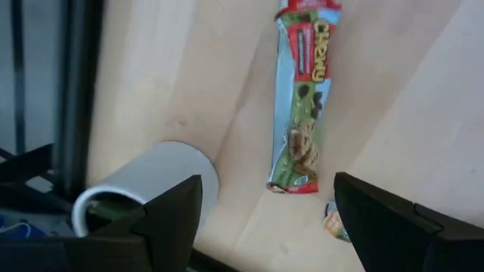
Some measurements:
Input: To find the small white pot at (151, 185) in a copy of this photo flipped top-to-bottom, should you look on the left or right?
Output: Left
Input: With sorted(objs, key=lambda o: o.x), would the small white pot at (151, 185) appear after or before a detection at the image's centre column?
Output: Before
